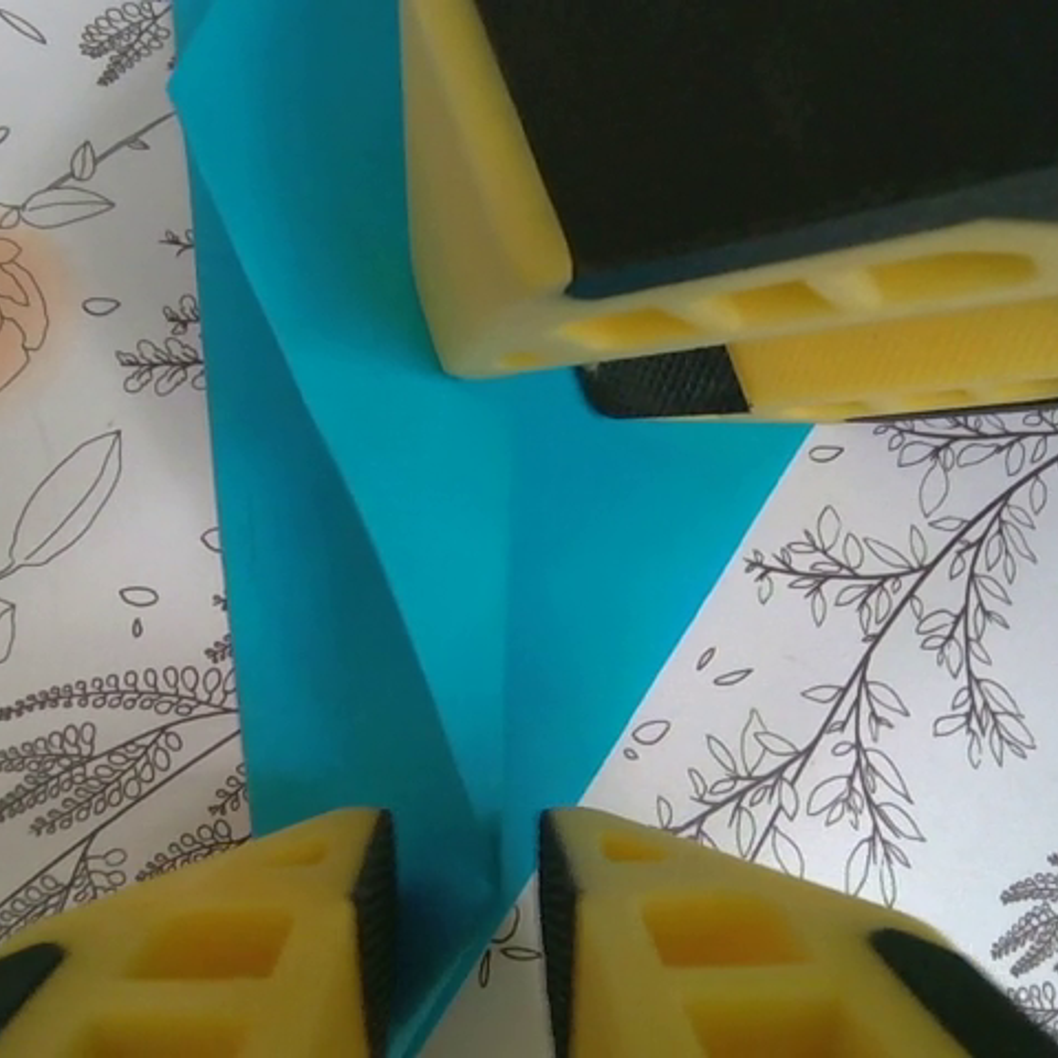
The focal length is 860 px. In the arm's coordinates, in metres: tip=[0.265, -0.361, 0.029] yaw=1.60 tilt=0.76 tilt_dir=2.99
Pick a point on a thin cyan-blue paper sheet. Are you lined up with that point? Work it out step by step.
Thin cyan-blue paper sheet: at (567, 567)
Going straight down, the gripper lands at: (456, 840)
Offset right in the image ≈ 0.017 m
Offset up in the image ≈ 0.035 m
Image right, in the arm's axes = (cos(yaw), sin(yaw)) = (cos(1.60), sin(1.60)) = (-0.029, 1.000)
Image up, in the arm's axes = (-sin(yaw), cos(yaw)) = (-1.000, -0.029)
Move = offset right × image right + offset up × image up = 0.017 × (-0.029, 1.000) + 0.035 × (-1.000, -0.029) = (-0.035, 0.016) m
New position = tip + move = (0.265, -0.361) + (-0.035, 0.016) = (0.230, -0.345) m
Distance to move = √((-0.035)² + 0.016²) = 0.038 m
Lined up (within 0.02 m)? 0.038 ≥ 0.02, so no
